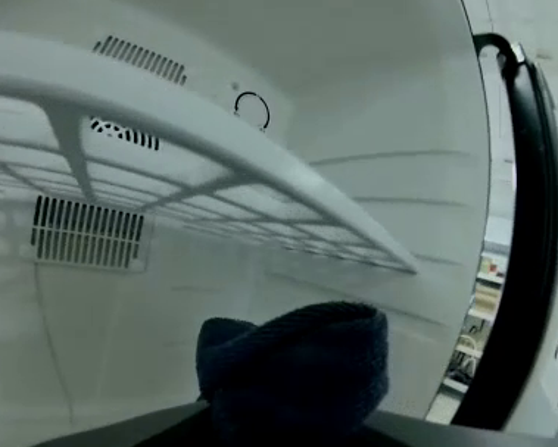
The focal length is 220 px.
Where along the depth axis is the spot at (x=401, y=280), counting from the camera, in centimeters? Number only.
14.3
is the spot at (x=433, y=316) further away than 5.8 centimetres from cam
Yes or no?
yes
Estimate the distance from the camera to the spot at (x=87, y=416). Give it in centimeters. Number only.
10.9
